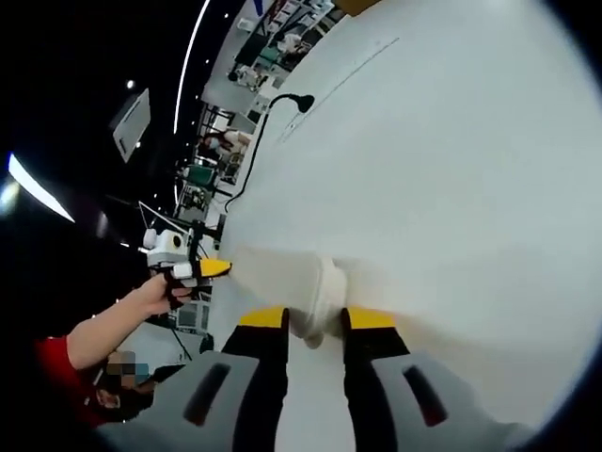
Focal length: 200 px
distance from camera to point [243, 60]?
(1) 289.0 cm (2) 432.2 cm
(1)
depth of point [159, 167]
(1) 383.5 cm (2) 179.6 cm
(1)
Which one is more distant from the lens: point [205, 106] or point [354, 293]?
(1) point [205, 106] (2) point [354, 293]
(1)
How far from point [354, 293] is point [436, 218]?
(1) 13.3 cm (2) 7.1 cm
(2)
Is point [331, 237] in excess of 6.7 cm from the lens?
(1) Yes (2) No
(1)
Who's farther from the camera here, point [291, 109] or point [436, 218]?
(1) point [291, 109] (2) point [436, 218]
(1)
